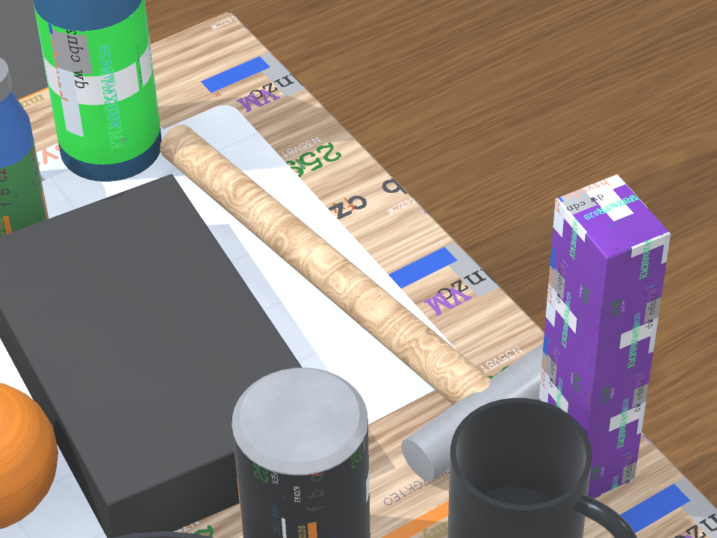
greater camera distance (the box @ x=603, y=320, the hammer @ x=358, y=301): hammer
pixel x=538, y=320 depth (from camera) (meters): 1.99
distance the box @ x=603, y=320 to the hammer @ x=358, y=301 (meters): 0.22
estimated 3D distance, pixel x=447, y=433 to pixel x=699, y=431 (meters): 0.90
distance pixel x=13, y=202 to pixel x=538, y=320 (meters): 0.95
